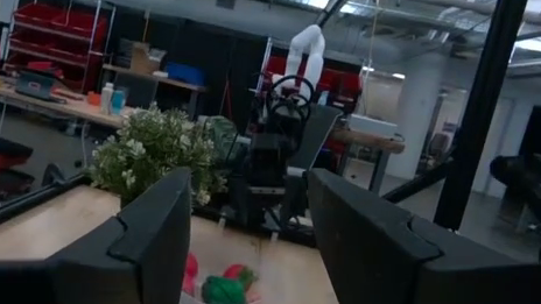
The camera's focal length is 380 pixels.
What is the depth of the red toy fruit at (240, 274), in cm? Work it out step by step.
True size ≈ 3.6 cm
Opposite edges: (229, 268), (253, 282)
Size in the image = √((253 - 229)² + (282 - 268)²) = 28 px
Distance = focal length · true size / size in the image = 380 · 3.6 / 28 = 48.9 cm
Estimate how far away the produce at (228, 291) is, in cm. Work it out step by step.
True size ≈ 4.9 cm
Opposite edges: (202, 291), (244, 291)
Size in the image = 244 - 202 = 42 px
Distance = focal length · true size / size in the image = 380 · 4.9 / 42 = 44.3 cm
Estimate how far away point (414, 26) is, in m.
4.667
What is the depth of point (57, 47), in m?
4.784
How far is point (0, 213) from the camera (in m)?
0.564
